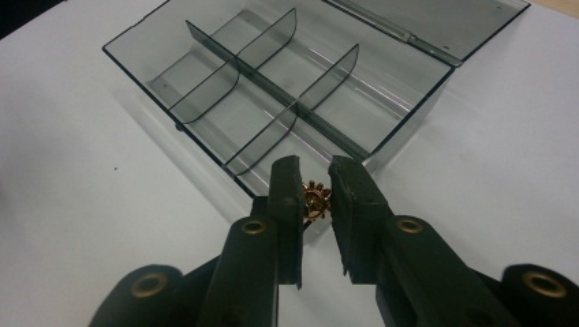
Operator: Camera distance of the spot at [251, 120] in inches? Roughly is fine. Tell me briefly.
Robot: Close to 8in.
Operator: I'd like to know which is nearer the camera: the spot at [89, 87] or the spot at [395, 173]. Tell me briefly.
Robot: The spot at [395, 173], by the look of it.
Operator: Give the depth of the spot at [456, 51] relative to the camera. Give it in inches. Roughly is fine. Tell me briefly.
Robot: It's 8in away.
